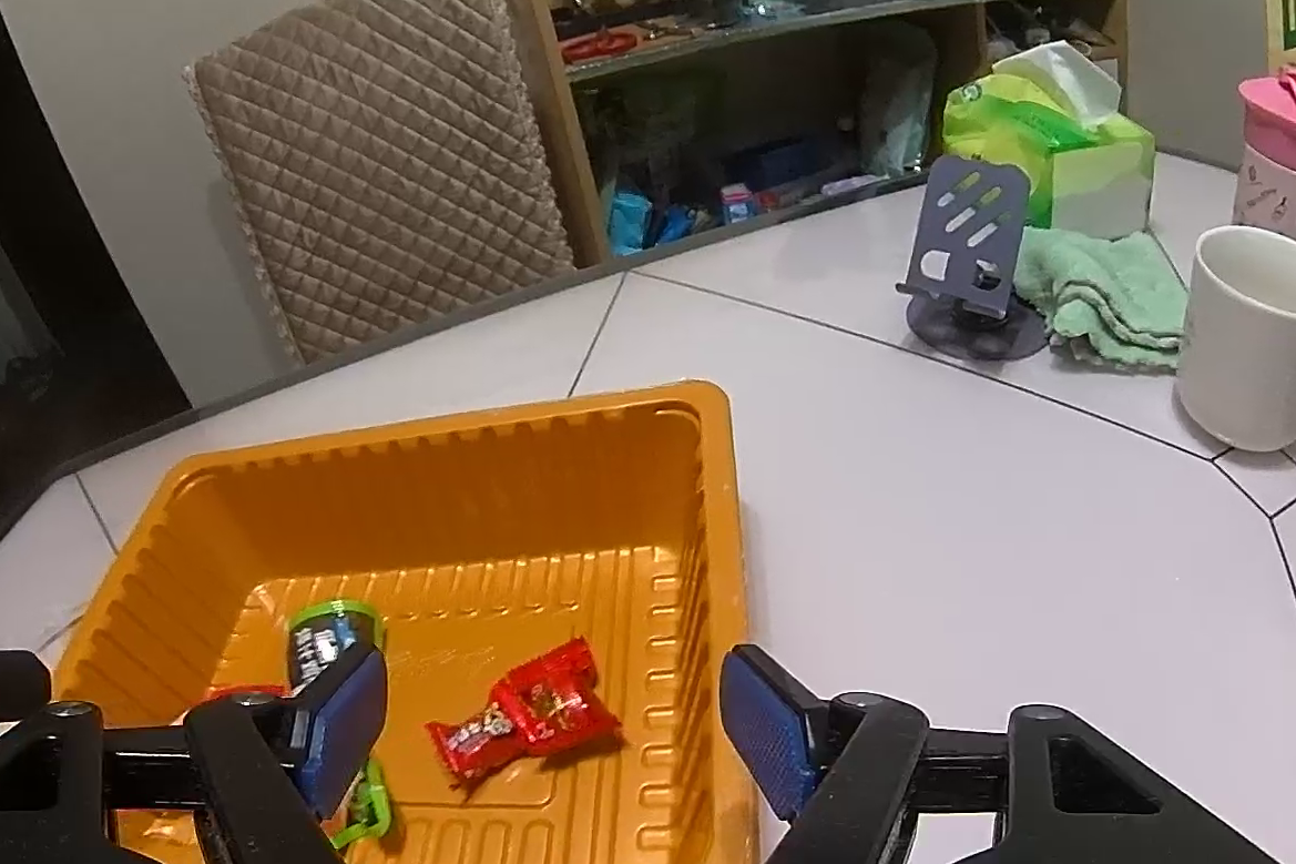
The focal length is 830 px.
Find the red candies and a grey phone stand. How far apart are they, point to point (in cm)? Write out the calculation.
Red candies: at (528, 713), depth ≈ 29.7 cm
Grey phone stand: at (972, 247), depth ≈ 38.3 cm
Offset across the image ≈ 30.6 cm
Depth offset = 38.3 - 29.7 = 8.6 cm
Straight-line distance = √(offset across the image² + depth offset²) = √(30.6² + 8.6²) = 31.8 cm
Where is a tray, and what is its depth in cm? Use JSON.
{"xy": [444, 494], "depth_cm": 37.0}
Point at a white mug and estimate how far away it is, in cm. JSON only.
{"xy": [1261, 337], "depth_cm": 25.9}
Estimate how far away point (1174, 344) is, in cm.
34.8
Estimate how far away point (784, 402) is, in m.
0.42
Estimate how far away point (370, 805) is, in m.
0.28
